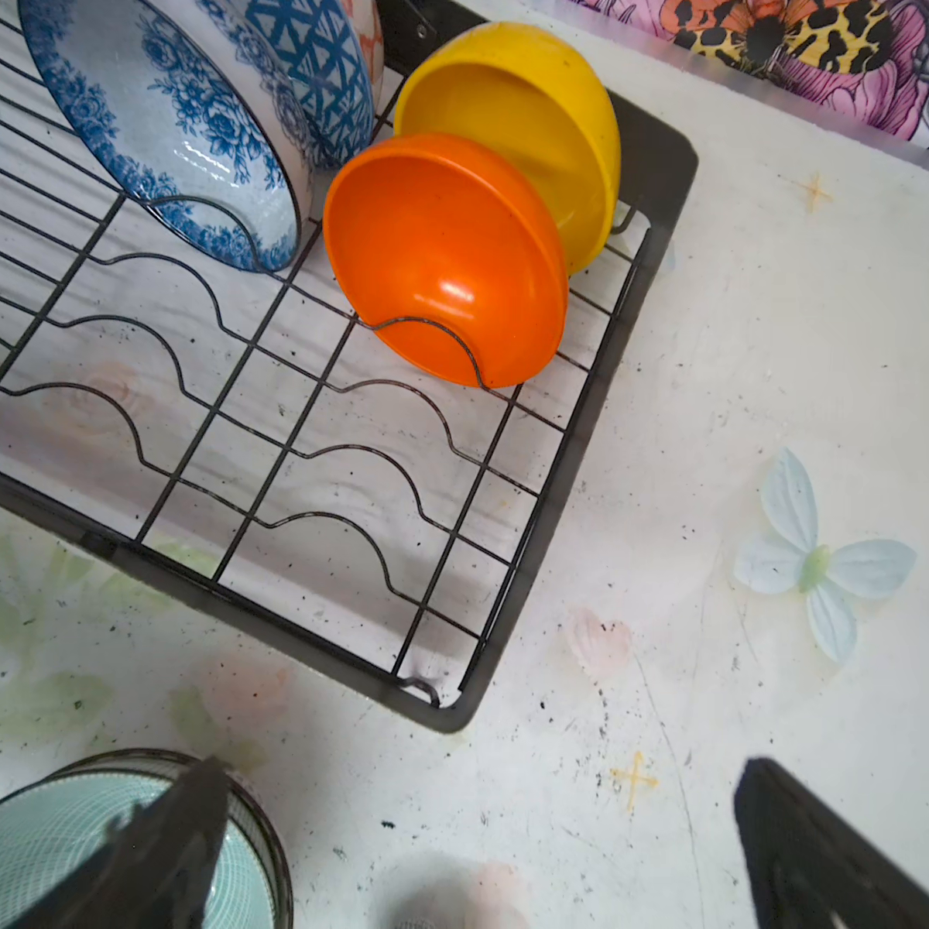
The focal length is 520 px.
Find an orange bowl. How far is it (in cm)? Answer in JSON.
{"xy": [439, 227], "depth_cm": 23.4}
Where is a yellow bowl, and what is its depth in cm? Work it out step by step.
Location: (506, 88)
Opposite edges: (436, 51), (616, 197)
Apparent size = sqrt((616 - 436)^2 + (197 - 51)^2) = 232 px
Physical size: about 9.0 cm
Depth = focal length * physical size / apparent size = 520 * 9.0 / 232 = 20.2 cm
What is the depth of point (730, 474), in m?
0.307
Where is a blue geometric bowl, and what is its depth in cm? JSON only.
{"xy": [310, 33], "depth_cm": 20.6}
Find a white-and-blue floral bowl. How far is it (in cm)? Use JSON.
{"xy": [170, 88], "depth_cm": 24.6}
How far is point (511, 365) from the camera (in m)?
0.256
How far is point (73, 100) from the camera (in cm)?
22.8
